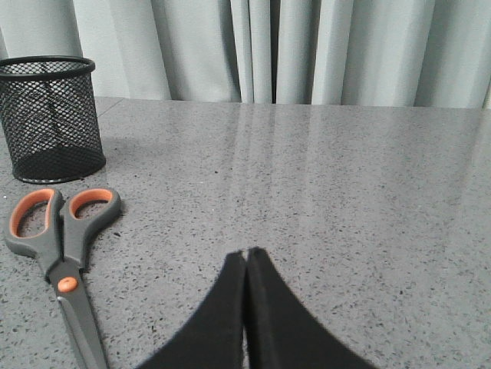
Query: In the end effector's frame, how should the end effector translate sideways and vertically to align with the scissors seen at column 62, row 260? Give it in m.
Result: Left by 0.116 meters, down by 0.062 meters.
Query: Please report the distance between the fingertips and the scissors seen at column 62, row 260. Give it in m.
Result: 0.169 meters.
